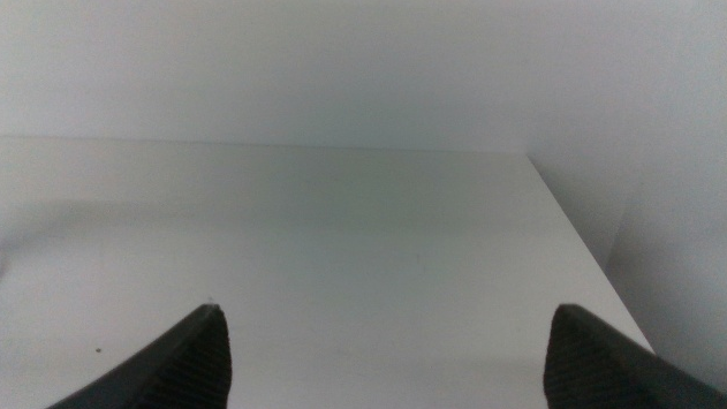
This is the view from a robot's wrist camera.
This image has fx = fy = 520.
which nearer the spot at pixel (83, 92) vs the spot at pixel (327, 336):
spot at pixel (327, 336)
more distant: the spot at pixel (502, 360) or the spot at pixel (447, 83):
spot at pixel (447, 83)
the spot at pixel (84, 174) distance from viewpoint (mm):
550
